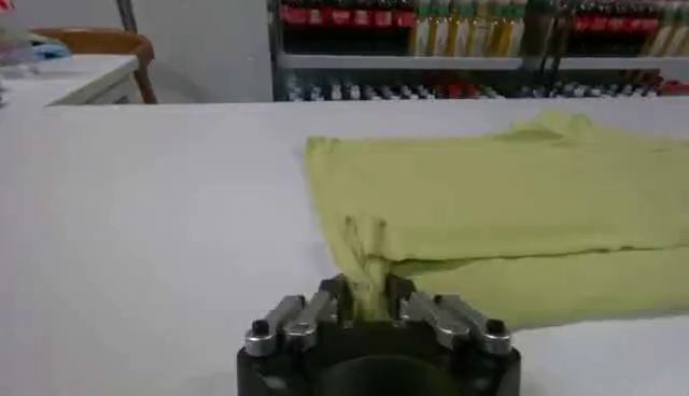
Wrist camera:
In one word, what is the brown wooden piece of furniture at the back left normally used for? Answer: Sitting
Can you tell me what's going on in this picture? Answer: A robotic gripper is pinching the edge of a piece of yellow-green fabric on a white table, with shelves of bottles in the background.
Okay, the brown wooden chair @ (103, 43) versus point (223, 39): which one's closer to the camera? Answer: The brown wooden chair @ (103, 43)
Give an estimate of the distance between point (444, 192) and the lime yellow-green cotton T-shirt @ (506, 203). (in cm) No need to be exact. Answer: Roughly 6 centimeters
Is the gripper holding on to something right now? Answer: Yes, a bit of fabric.
